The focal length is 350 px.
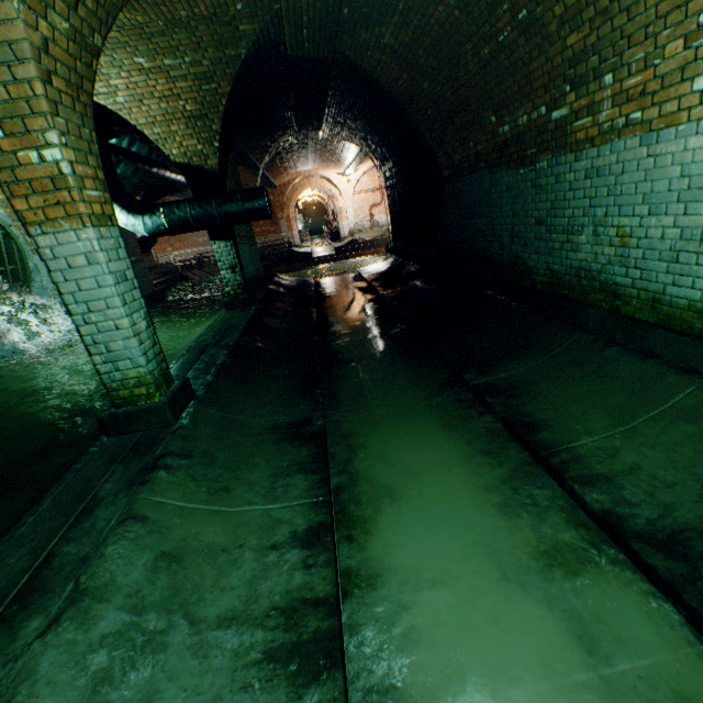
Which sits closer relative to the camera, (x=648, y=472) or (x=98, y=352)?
(x=648, y=472)

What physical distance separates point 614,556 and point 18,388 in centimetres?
855

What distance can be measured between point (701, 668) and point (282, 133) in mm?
13998

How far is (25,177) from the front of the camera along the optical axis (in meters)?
2.56

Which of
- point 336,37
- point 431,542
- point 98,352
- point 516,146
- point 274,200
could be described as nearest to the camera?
point 431,542

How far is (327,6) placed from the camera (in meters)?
4.84

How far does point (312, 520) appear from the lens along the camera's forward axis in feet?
8.05

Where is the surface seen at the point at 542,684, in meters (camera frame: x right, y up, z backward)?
(0.85, -1.48, -1.56)

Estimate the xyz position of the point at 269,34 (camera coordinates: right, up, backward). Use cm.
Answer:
(-126, 487, -540)

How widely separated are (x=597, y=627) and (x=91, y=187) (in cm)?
438

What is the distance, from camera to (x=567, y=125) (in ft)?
12.1

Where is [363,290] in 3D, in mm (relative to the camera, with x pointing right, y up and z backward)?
(329, 1741, -10039)

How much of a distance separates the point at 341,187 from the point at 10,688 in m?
26.9

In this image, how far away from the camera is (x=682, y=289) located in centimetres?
287

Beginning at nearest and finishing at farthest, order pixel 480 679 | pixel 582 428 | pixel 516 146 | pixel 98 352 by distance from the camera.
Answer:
pixel 480 679
pixel 582 428
pixel 98 352
pixel 516 146

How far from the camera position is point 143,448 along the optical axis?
302cm

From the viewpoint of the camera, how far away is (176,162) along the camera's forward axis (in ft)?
22.1

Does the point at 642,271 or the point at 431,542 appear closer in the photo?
the point at 431,542

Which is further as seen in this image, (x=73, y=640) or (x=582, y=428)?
(x=582, y=428)

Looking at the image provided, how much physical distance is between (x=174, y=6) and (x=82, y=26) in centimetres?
268

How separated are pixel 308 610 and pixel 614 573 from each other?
169 centimetres

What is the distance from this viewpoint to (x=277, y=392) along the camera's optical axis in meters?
4.33

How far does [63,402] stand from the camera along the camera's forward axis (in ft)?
18.5
